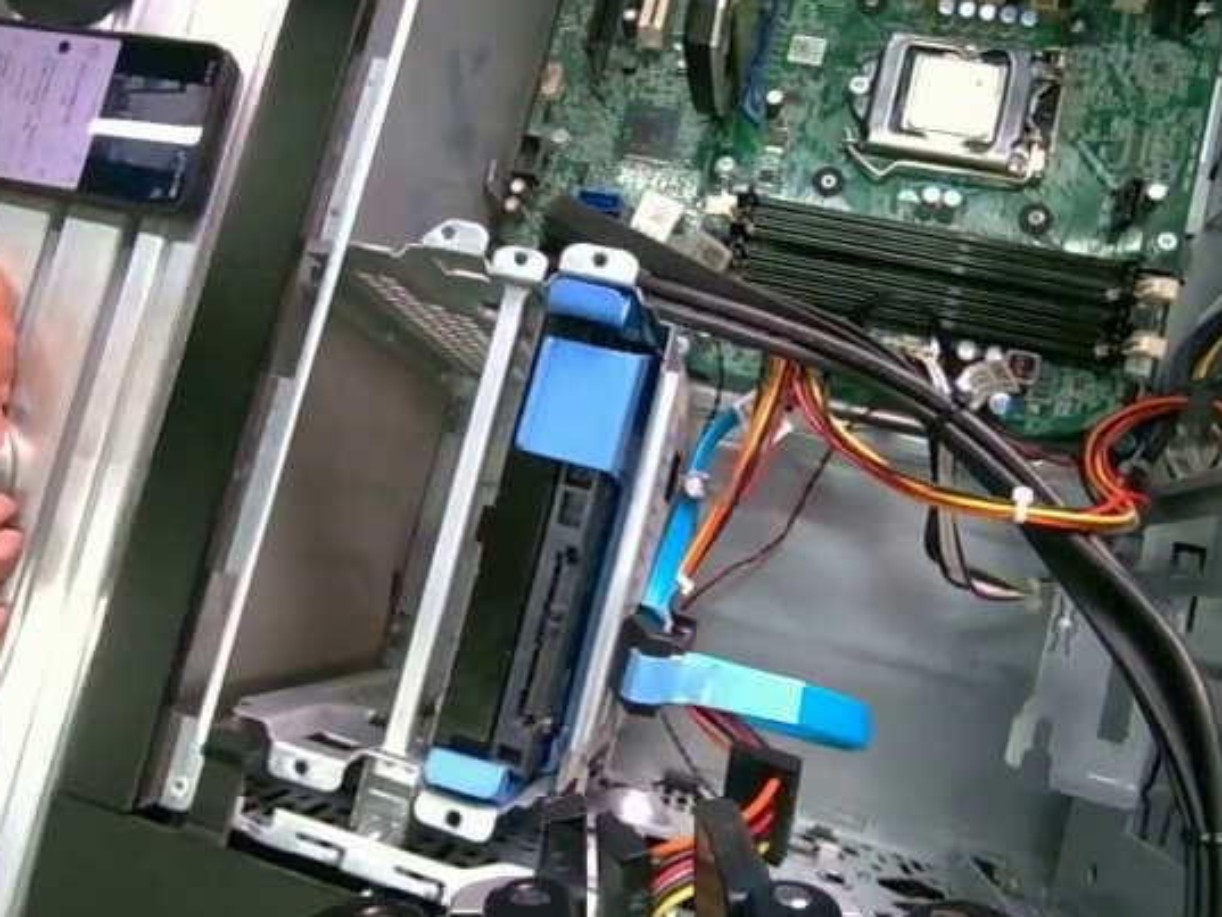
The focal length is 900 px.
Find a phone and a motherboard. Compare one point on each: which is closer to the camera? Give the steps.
Phone: pixel (94, 117), depth ~ 40.4 cm
Motherboard: pixel (922, 128), depth ~ 33.2 cm
Compare the depths: 33.2 < 40.4
Closer to the camera: motherboard
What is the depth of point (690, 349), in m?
0.337
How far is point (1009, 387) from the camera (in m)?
0.306
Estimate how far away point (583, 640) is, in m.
0.204
